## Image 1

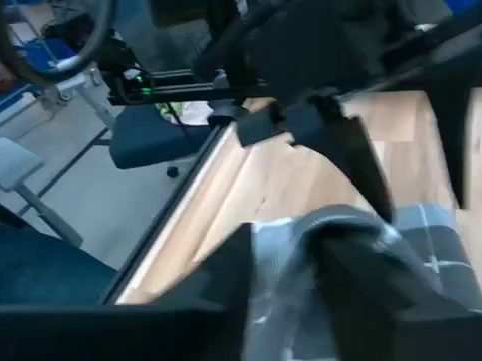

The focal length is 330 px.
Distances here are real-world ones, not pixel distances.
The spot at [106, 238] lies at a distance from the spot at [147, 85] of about one hundred twenty-five centimetres.
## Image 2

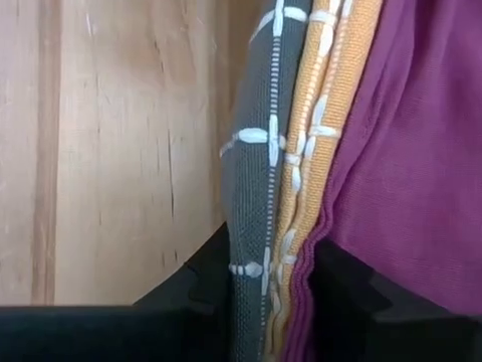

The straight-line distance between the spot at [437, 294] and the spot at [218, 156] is ten centimetres.
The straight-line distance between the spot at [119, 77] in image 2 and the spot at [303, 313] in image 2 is nine centimetres.
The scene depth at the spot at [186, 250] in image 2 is eleven centimetres.
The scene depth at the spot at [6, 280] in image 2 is nine centimetres.
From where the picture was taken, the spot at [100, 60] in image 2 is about ten centimetres away.
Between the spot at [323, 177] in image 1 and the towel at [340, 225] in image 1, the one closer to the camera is the towel at [340, 225] in image 1.
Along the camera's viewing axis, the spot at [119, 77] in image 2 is ten centimetres out.
